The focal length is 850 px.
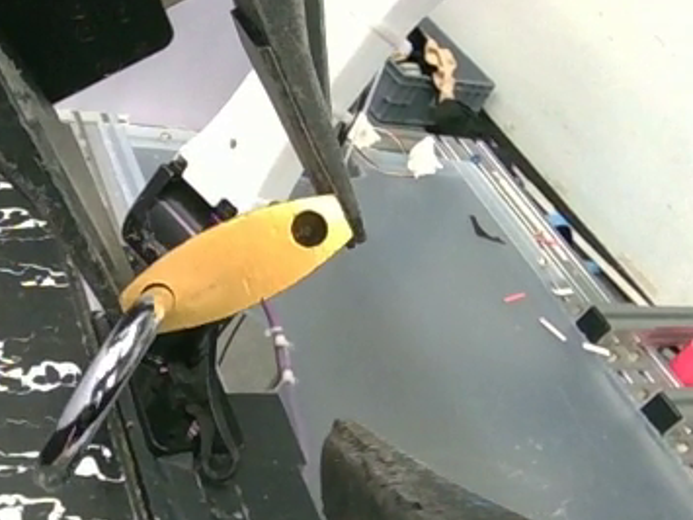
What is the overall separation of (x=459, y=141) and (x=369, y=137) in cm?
17.4

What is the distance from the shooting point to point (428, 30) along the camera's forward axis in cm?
315.1

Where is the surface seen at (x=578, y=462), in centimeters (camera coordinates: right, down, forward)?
(18.6, 16.8, 74.9)

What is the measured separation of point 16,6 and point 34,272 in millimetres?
458

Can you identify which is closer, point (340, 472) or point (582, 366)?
point (340, 472)

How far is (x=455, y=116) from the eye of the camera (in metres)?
2.816

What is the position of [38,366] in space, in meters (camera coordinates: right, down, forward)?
(-0.211, 0.072, 0.551)

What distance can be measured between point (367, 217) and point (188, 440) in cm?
38.5

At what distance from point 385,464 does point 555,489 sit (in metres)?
0.627

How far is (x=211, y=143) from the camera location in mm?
518

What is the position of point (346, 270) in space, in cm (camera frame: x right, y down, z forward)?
(-0.3, 1.1, 80.4)

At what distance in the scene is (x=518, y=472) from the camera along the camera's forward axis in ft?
2.311

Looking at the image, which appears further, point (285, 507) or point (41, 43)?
point (285, 507)

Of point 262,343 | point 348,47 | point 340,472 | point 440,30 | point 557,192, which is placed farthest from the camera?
point 440,30

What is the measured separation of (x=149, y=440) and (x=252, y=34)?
0.414 meters

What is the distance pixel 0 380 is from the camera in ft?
1.732

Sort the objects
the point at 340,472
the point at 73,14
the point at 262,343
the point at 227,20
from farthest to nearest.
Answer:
the point at 227,20 → the point at 262,343 → the point at 73,14 → the point at 340,472

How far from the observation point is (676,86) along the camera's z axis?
2.541 meters

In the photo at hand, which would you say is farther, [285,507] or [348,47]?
[285,507]

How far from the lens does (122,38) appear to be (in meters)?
0.216

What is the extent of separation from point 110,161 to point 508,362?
1.326ft

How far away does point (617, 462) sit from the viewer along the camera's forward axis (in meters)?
0.773

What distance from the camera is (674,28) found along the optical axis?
255.5 centimetres
